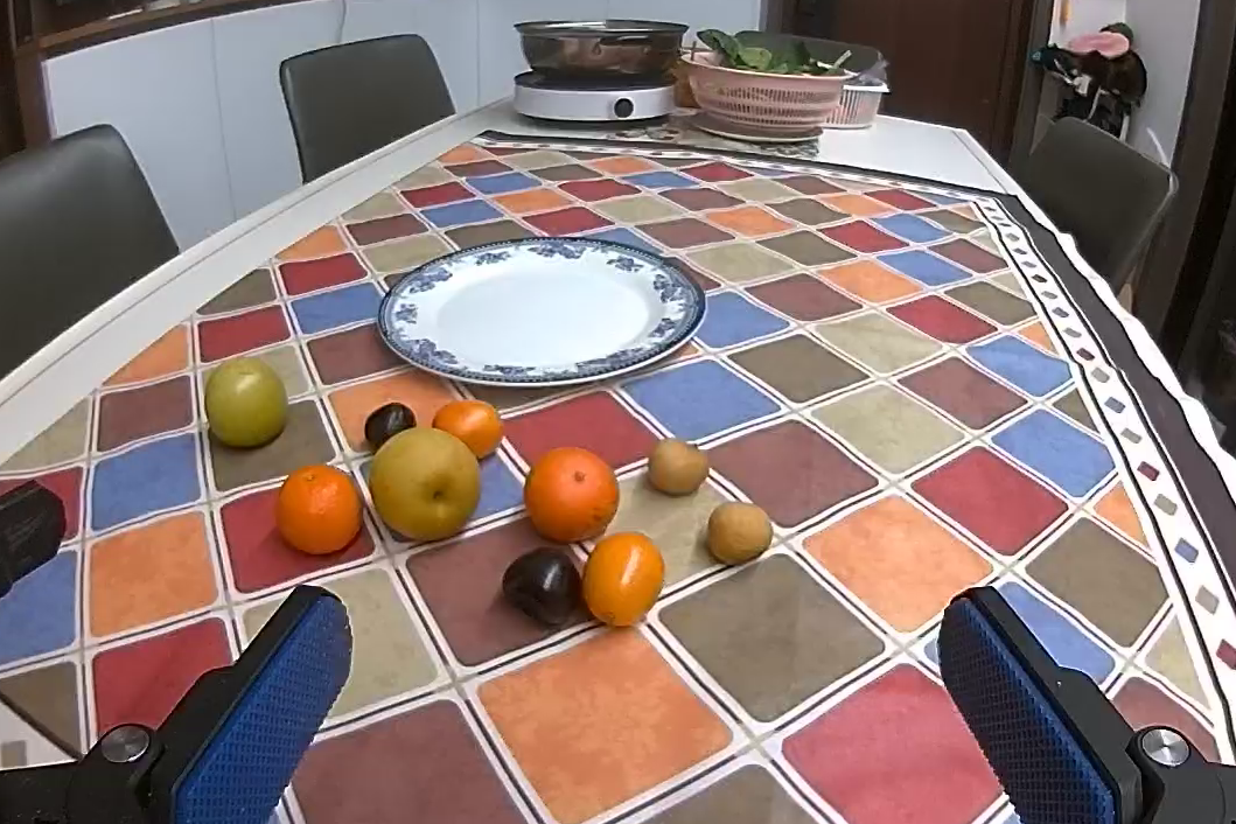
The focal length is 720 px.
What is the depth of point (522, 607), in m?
0.263
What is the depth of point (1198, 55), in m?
1.375
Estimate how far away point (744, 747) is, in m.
0.223
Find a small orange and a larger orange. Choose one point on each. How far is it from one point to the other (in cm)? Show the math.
Small orange: pixel (623, 575), depth: about 25.9 cm
Larger orange: pixel (571, 494), depth: about 29.3 cm
Difference across the image: about 3.4 cm
Depth difference = 29.3 - 25.9 = 3.4 cm
Straight-line distance = sqrt(difference across the image^2 + depth difference^2) = sqrt(3.4^2 + 3.4^2) = 4.8 cm
